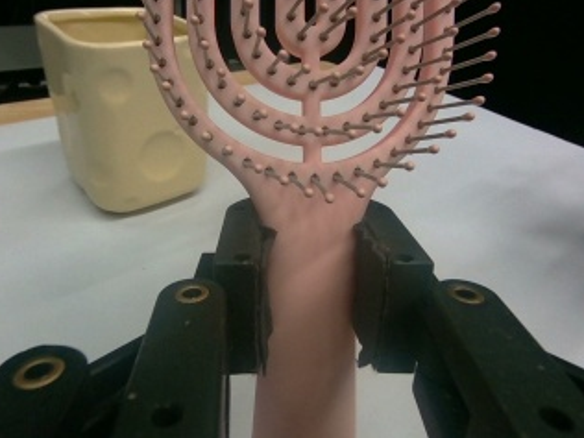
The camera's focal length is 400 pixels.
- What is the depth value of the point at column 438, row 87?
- I'd say 0.084 metres.
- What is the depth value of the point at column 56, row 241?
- I'd say 0.234 metres.
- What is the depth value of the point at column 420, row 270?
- I'd say 0.068 metres.
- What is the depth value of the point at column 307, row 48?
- I'd say 0.081 metres.
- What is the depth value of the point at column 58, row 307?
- I'd say 0.198 metres.
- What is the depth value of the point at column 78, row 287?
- I'd say 0.209 metres.
